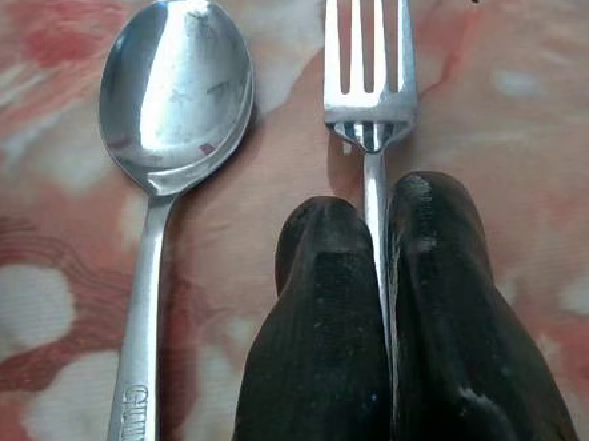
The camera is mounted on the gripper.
steel spoon (x, y): [169, 136]
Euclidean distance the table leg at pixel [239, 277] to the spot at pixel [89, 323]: Not in view
the spot at pixel [279, 141] camera depth: 14 cm
camera-to-spot at pixel [101, 167] distance: 15 cm
